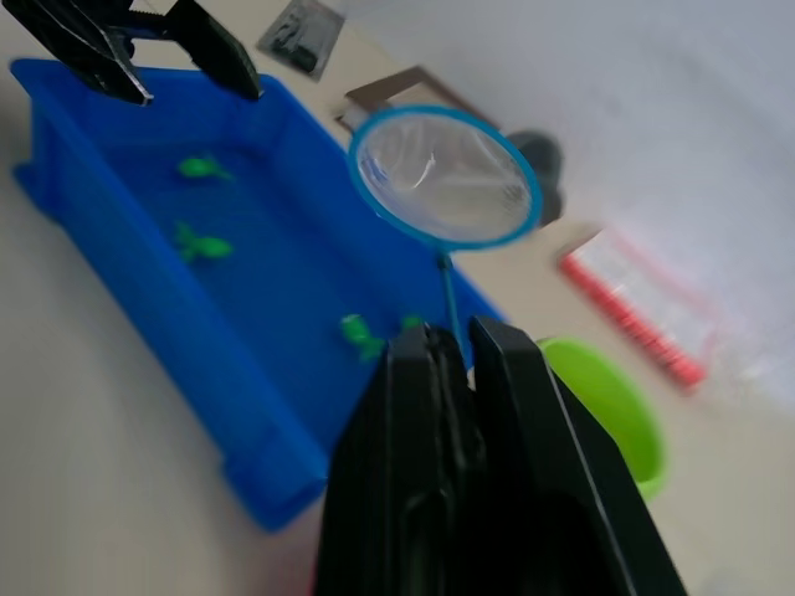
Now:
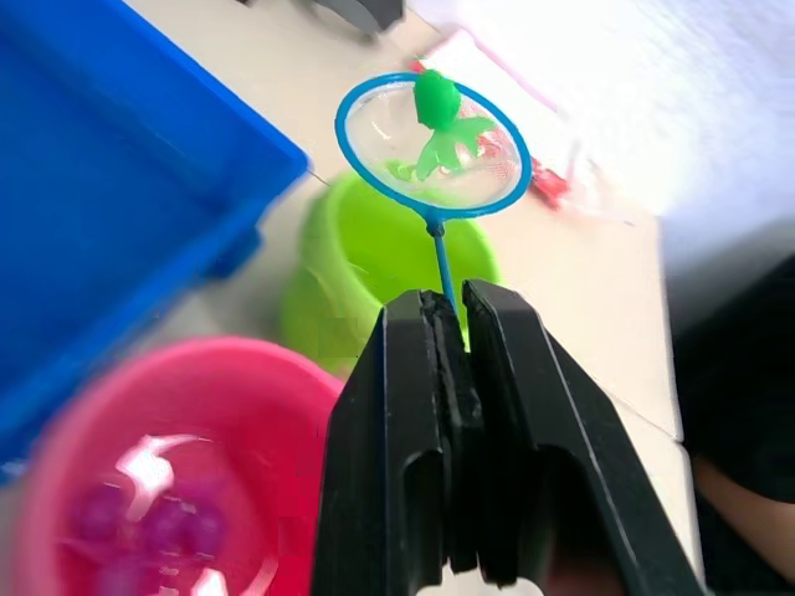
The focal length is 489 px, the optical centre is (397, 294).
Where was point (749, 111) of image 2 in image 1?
out of view
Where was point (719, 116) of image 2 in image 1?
out of view
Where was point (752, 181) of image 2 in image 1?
out of view
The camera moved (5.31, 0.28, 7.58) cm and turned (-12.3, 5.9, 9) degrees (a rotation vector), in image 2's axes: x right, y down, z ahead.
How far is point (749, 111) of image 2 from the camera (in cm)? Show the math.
In image 1: out of view, so can't triangulate
Estimated depth ~ 57.8 cm
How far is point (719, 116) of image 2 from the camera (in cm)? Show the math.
In image 1: out of view, so can't triangulate
Estimated depth ~ 59.1 cm
